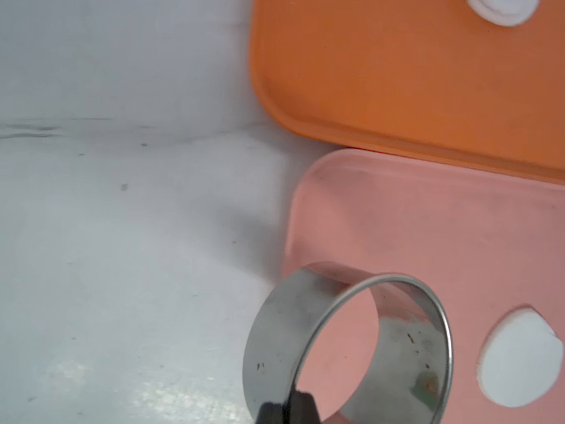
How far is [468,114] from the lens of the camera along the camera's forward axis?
22.0 centimetres

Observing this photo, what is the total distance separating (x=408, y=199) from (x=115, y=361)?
0.611ft

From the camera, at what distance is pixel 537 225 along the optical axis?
24.4 cm

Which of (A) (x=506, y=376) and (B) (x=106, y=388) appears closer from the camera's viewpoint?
(B) (x=106, y=388)

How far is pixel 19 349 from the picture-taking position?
154mm

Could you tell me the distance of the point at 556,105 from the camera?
9.47 inches

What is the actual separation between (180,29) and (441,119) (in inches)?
6.23

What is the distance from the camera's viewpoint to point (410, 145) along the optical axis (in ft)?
0.69

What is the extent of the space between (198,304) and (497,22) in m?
0.24

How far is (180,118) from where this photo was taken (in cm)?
16.9

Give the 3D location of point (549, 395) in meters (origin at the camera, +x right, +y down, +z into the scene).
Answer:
(0.196, 0.127, 0.259)

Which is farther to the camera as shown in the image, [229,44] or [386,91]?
[386,91]

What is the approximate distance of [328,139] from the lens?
0.620 ft

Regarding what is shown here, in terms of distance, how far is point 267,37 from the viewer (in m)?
0.18

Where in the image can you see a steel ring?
[278, 332]

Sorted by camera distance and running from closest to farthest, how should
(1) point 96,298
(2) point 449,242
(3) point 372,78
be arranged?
(1) point 96,298, (3) point 372,78, (2) point 449,242

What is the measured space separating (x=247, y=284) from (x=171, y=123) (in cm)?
8.9

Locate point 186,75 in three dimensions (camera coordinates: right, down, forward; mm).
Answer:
(-49, -64, 168)
